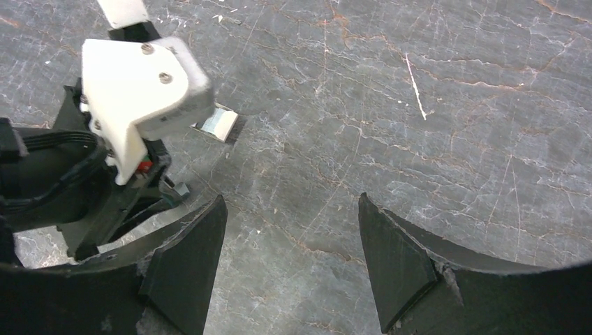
depth to point [276, 252]: 266 millimeters
point [28, 146] z distance from camera: 151 millimeters
deeper of point [353, 188] and point [143, 82]: point [353, 188]
point [73, 100] range from camera: 176 millimeters
camera-to-point [17, 53] distance: 373 millimeters
point [79, 174] distance to camera: 157 millimeters
